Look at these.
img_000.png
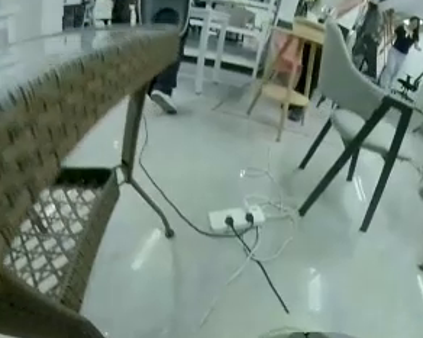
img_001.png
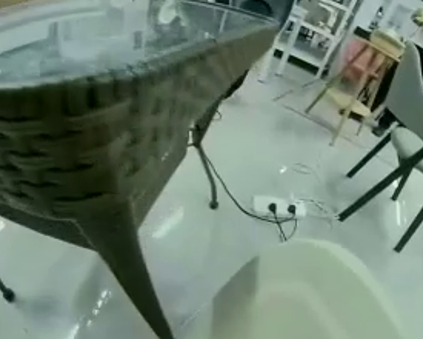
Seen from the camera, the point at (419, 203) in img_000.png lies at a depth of 106 centimeters.
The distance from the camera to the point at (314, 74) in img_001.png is 301 centimeters.
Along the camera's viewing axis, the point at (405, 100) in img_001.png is 65 centimeters out.
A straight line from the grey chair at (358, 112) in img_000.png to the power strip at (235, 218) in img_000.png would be 61 centimeters long.
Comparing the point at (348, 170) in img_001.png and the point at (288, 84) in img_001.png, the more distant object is the point at (288, 84) in img_001.png.
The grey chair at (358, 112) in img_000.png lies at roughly 64 centimeters from the camera.
